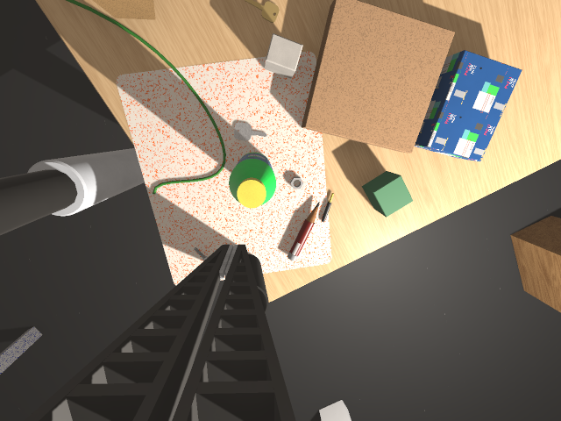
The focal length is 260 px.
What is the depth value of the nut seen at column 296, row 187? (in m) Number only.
0.447
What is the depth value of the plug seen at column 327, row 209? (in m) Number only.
0.466
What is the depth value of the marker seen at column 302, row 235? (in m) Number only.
0.466
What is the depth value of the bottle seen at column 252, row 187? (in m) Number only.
0.268
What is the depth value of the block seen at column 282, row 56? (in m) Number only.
0.350
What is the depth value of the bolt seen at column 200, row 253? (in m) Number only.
0.473
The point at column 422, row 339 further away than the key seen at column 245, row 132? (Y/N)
Y
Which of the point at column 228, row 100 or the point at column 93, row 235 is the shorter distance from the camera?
point at column 228, row 100
